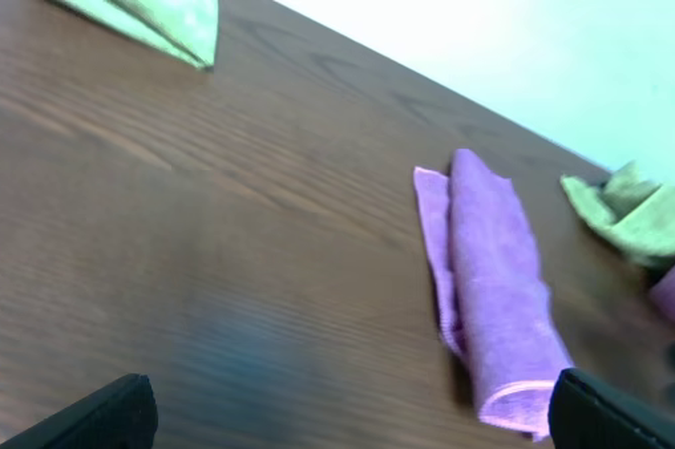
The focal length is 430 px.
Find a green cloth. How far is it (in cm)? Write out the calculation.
Position in the image: (658, 219)
Opposite edges: (627, 254), (655, 183)
Size in pixels = √((655 - 627)² + (254 - 183)²) = 76 px
Actual size ≈ 9.7 cm
Depth = focal length × actual size / size in pixels = 430 × 9.7 / 76 = 54.9 cm
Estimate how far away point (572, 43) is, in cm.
60.9
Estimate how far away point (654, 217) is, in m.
0.519
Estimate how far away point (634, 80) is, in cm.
65.0
